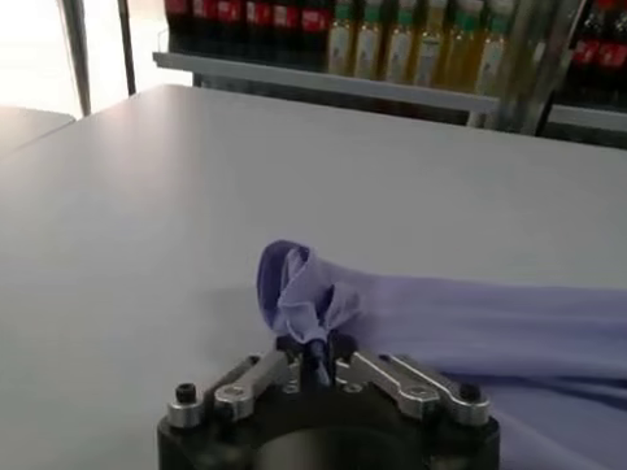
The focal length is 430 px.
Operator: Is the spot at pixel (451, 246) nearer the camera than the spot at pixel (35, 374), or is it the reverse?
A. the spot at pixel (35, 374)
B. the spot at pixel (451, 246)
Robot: A. the spot at pixel (35, 374)
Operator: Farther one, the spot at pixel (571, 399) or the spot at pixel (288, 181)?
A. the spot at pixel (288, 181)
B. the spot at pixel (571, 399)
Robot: A. the spot at pixel (288, 181)
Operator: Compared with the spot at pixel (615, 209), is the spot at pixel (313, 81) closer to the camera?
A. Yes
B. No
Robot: B. No
